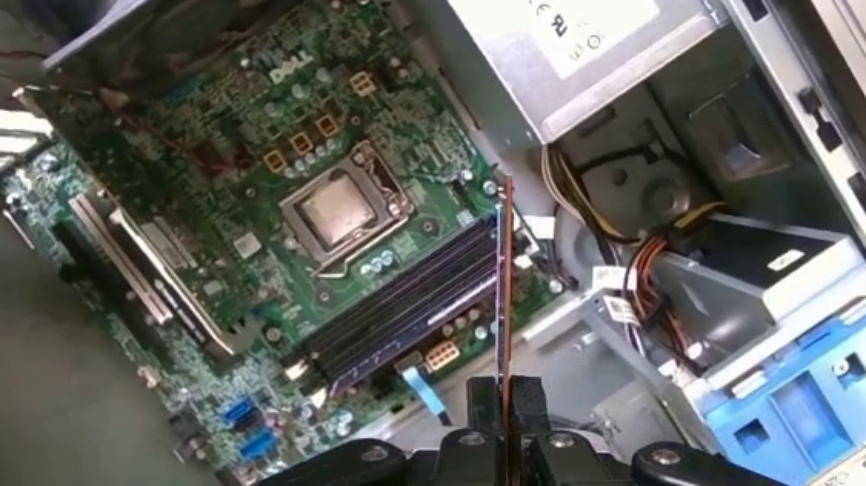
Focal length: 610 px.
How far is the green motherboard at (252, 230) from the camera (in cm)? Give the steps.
True span ≈ 24.5 cm
Edge pixels: (109, 328), (446, 99)
Apparent span = √((446 - 109)² + (328 - 99)²) = 407 px
Distance = focal length · true span / apparent span = 610 · 24.5 / 407 = 36.7 cm
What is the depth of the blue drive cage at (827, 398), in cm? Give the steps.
True span ≈ 4.4 cm
Edge pixels: (791, 345), (858, 445)
Apparent span = √((858 - 791)² + (445 - 345)²) = 120 px
Distance = focal length · true span / apparent span = 610 · 4.4 / 120 = 22.4 cm
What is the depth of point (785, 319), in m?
0.227
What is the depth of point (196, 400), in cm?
37.0
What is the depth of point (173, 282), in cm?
29.0
